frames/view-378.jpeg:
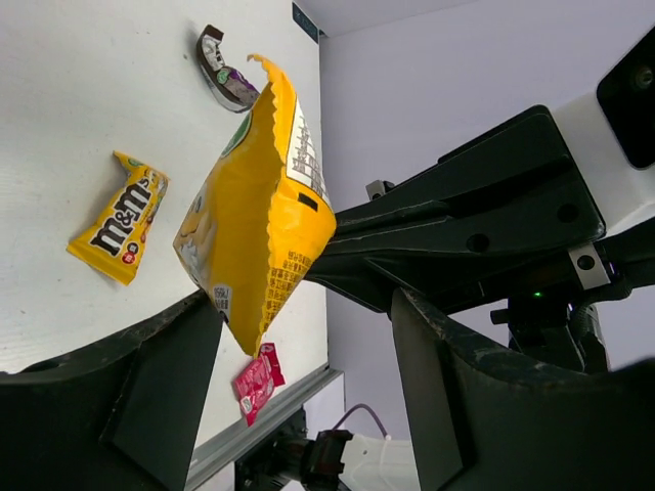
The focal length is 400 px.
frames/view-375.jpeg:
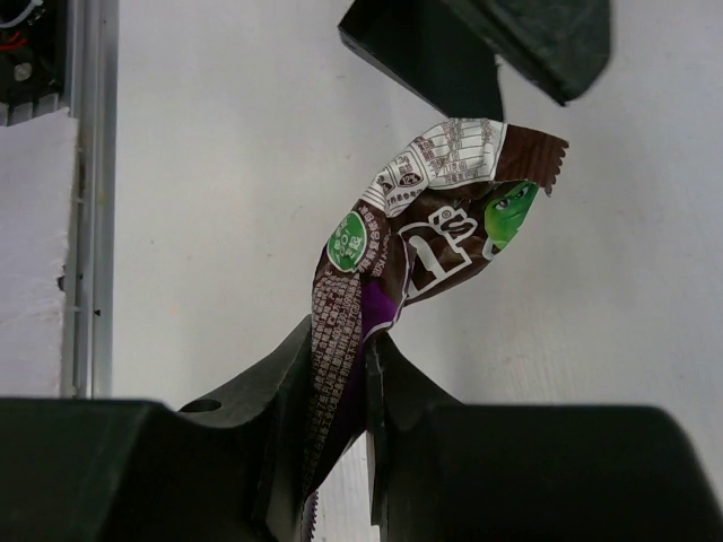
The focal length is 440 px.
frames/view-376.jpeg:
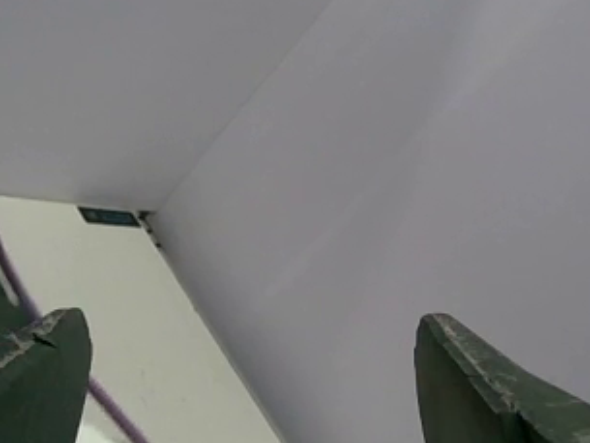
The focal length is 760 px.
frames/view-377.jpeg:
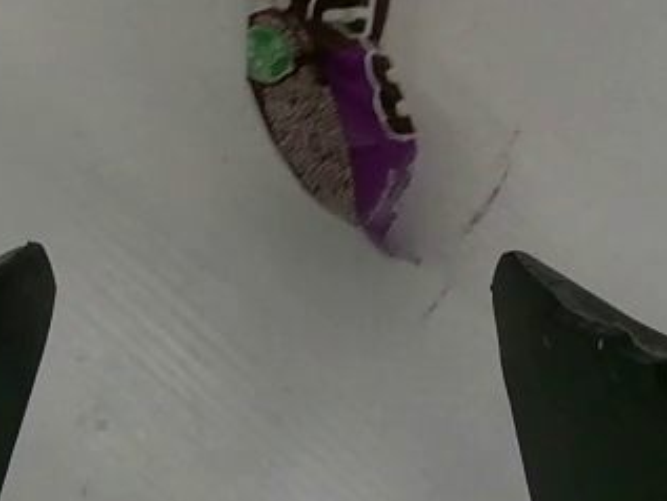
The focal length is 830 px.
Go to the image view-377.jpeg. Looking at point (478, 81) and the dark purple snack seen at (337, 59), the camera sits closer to the dark purple snack seen at (337, 59).
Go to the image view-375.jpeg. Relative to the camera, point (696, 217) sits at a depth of 9.8 inches.
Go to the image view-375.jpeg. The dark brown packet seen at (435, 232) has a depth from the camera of 4.6 inches.
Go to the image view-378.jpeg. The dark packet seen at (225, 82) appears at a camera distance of 20.0 inches.
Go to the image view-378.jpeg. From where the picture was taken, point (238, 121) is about 22.8 inches away.
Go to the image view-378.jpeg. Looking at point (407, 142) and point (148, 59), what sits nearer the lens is point (148, 59).
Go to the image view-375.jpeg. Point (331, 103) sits 12.9 inches from the camera.
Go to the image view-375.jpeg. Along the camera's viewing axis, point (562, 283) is 10.2 inches out.
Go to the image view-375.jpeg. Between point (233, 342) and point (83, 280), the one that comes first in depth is point (233, 342).
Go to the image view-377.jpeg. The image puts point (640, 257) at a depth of 10.3 inches.
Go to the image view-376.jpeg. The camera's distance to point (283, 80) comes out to 43.1 inches.
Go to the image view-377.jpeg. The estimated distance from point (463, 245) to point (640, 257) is 2.2 inches.
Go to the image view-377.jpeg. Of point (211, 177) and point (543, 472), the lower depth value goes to point (543, 472).
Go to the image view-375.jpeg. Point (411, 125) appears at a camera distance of 12.1 inches.
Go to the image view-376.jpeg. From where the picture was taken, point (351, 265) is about 40.1 inches away.
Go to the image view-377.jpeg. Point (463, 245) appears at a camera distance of 10.3 inches.
